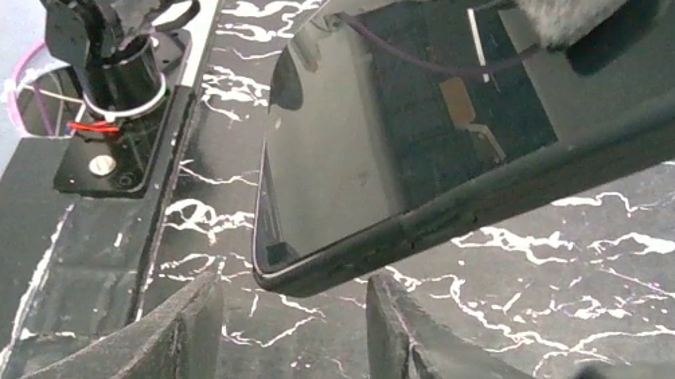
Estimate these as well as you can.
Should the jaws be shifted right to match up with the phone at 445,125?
yep

